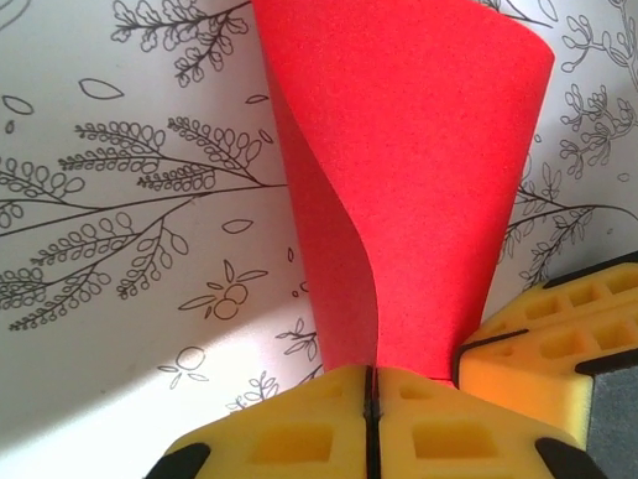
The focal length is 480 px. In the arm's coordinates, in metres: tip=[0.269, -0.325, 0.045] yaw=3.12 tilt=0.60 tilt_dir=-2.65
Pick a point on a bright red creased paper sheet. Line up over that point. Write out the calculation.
Bright red creased paper sheet: pixel (409, 88)
Where the gripper would land: (321, 345)
Gap right in the picture ≈ 0.026 m
Gap up in the picture ≈ 0.060 m
Picture right, in the arm's axes = (cos(yaw), sin(yaw)) = (cos(3.12), sin(3.12)) = (-1.000, 0.022)
Picture up, in the arm's axes = (-sin(yaw), cos(yaw)) = (-0.022, -1.000)
Move = gap right × picture right + gap up × picture up = 0.026 × (-1.000, 0.022) + 0.060 × (-0.022, -1.000) = (-0.027, -0.059) m
Goal = tip + move = (0.269, -0.325) + (-0.027, -0.059) = (0.242, -0.384) m
Distance to move = √((-0.027)² + (-0.059)²) = 0.065 m
Lined up already (within 0.02 m)? 0.065 ≥ 0.02, so no
